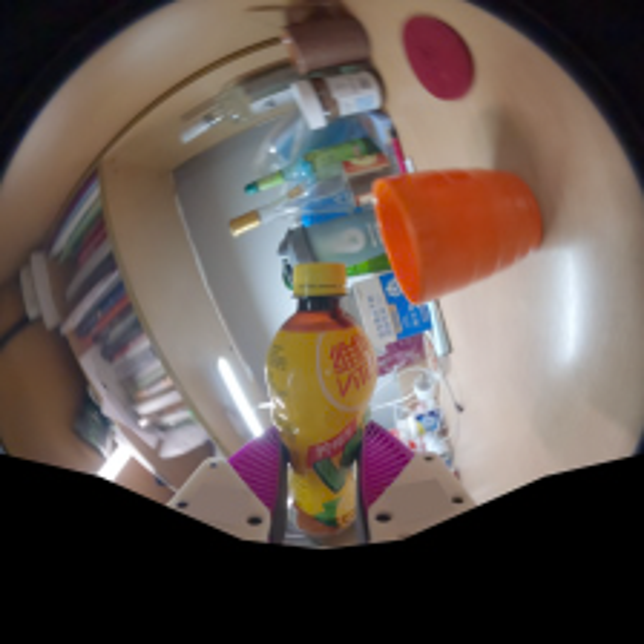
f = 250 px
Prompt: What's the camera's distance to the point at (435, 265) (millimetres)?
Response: I'd say 106mm.

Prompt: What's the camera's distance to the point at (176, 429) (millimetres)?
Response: I'd say 504mm.

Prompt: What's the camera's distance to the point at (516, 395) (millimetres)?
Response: I'd say 178mm.

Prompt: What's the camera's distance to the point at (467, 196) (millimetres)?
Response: I'd say 95mm.

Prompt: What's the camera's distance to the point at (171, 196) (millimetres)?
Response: I'd say 469mm.

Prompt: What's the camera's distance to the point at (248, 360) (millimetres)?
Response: I'd say 775mm.

